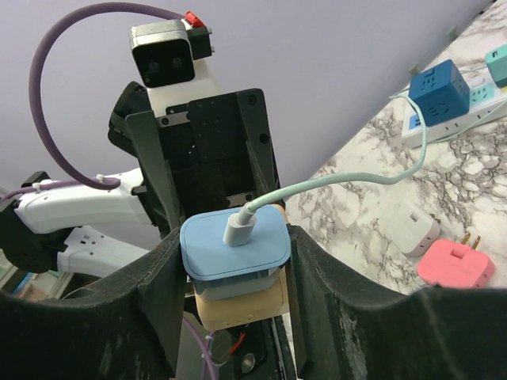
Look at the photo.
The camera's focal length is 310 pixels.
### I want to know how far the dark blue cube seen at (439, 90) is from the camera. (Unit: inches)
Approximately 16.5 in

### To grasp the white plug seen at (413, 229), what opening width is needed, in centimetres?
Approximately 6.4 cm

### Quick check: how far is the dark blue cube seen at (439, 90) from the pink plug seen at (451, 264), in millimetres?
Approximately 236 mm

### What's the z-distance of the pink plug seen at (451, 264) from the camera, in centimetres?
Approximately 33.7 cm

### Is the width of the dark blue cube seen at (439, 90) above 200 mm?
No

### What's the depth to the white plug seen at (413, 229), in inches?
Approximately 15.5 in

